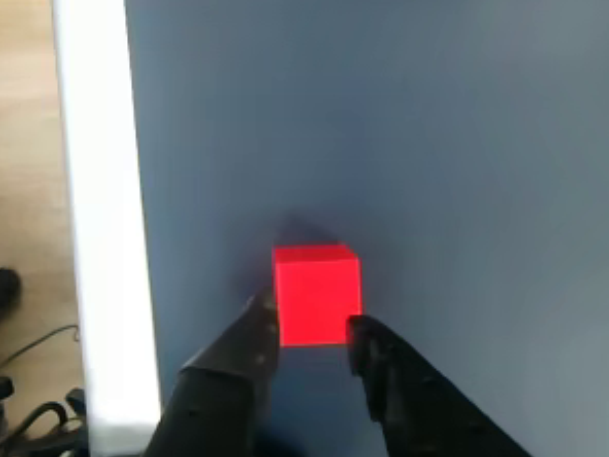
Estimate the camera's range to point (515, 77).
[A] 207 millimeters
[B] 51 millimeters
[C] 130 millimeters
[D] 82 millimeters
A
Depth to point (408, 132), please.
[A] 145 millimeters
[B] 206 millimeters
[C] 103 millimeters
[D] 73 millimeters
B
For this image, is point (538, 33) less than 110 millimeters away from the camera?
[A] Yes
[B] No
B
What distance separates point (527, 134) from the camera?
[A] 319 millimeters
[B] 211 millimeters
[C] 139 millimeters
B
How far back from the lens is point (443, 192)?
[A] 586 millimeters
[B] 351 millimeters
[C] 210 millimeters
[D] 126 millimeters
C
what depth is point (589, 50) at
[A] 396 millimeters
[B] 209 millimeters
B
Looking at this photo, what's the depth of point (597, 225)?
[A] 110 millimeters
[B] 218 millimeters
B
